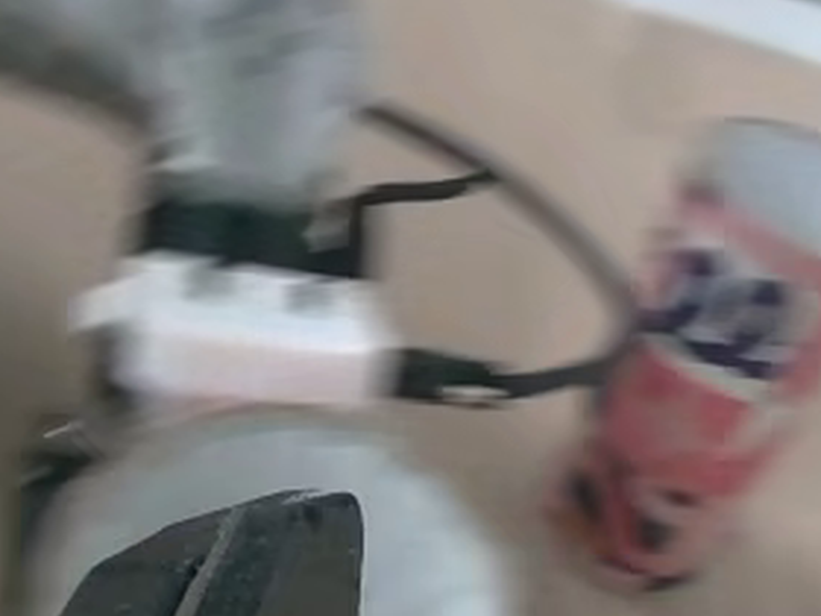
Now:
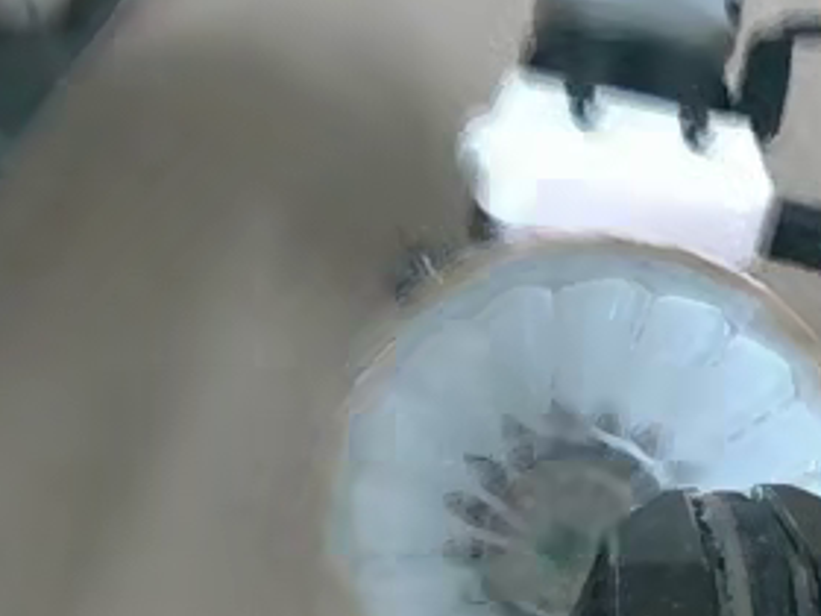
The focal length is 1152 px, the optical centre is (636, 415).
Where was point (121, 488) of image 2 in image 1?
out of view
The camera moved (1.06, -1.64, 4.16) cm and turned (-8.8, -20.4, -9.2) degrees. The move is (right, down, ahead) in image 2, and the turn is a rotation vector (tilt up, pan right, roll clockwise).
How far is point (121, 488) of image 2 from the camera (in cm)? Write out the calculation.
In image 1: out of view, so can't triangulate
Estimated depth ≈ 27.7 cm
